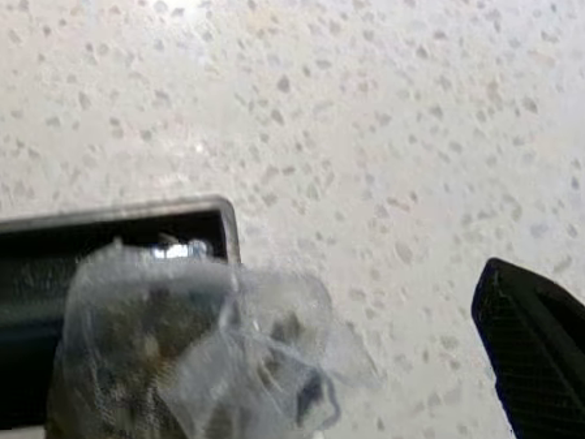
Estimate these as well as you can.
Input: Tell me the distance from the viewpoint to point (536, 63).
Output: 26.2 centimeters.
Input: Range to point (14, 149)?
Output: 23.7 centimeters.
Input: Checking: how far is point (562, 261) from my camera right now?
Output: 24.7 centimeters.
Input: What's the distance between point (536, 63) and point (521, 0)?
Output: 1.9 centimeters.
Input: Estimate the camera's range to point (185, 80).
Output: 24.8 centimeters.
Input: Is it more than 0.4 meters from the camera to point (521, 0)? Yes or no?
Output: No.
